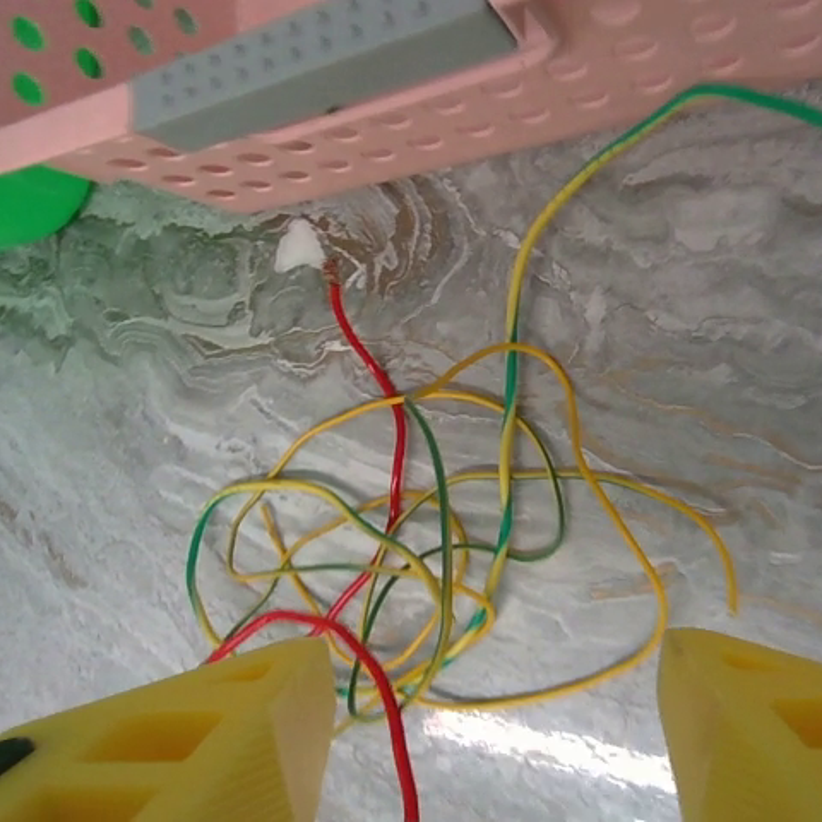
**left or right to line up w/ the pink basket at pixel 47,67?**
left

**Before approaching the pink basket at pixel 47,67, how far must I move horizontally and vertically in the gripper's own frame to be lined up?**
left: 11.8 centimetres, up: 8.0 centimetres

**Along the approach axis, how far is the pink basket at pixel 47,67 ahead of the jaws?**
12.9 centimetres

